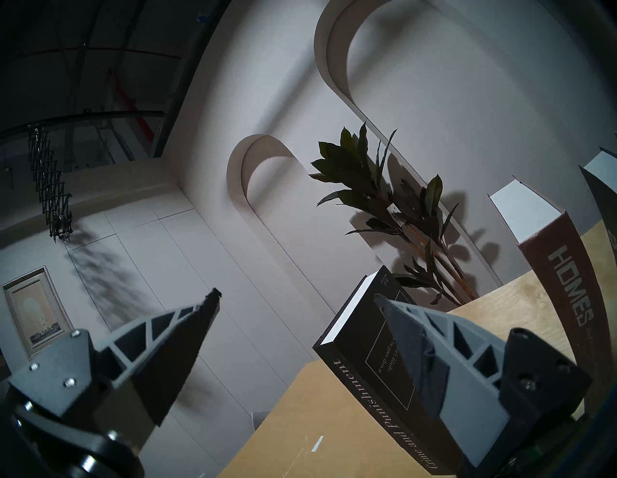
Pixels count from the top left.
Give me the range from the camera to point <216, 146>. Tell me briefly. Around 1.99 m.
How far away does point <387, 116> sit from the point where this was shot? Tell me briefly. 1.42 m from the camera.
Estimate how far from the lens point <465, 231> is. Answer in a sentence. Its depth is about 1.40 m.
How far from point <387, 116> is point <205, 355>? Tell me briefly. Looks like 2.10 m.
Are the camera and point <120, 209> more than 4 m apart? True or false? false
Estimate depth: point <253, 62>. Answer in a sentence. Its depth is about 1.55 m.
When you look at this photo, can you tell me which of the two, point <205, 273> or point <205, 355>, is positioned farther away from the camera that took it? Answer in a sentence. Point <205, 273> lies farther out.
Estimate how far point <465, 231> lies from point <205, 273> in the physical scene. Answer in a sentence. They're about 2.04 m apart.
